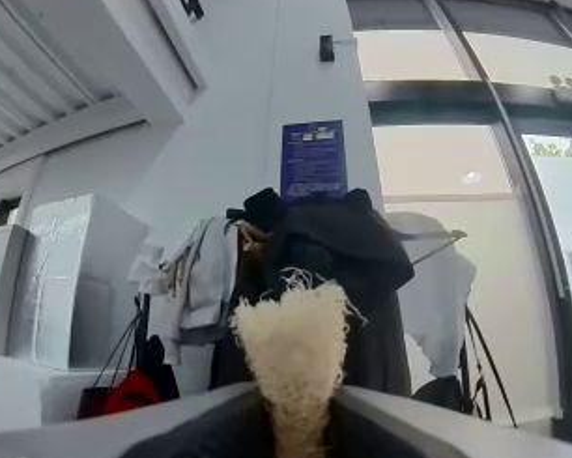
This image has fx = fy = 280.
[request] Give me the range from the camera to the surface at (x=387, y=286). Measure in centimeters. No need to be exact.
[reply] Maybe 63 cm.
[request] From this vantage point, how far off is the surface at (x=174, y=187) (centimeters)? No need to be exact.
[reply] I'd estimate 142 cm.
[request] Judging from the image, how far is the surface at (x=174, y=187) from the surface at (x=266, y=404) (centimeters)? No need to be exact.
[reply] Looks like 148 cm.
